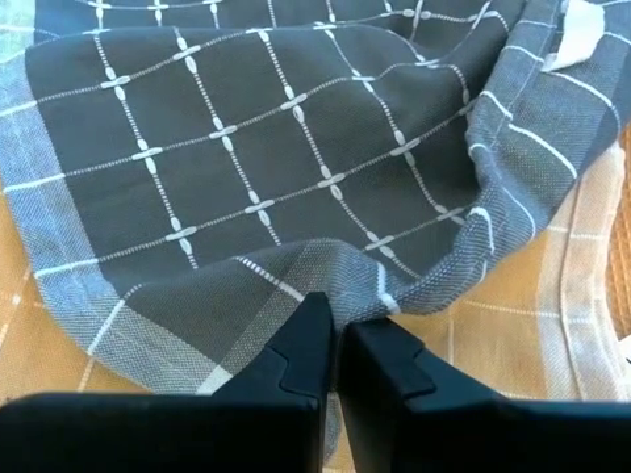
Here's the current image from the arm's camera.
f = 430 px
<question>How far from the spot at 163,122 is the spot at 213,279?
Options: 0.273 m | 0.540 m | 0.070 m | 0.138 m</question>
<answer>0.070 m</answer>
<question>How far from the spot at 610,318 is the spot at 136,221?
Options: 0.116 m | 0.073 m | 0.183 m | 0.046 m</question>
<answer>0.183 m</answer>
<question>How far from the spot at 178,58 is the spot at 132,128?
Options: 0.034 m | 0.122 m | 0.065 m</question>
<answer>0.034 m</answer>
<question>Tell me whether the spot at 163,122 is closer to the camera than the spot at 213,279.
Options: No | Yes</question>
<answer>No</answer>
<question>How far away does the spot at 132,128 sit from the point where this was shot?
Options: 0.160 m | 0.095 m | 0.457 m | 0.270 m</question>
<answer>0.160 m</answer>
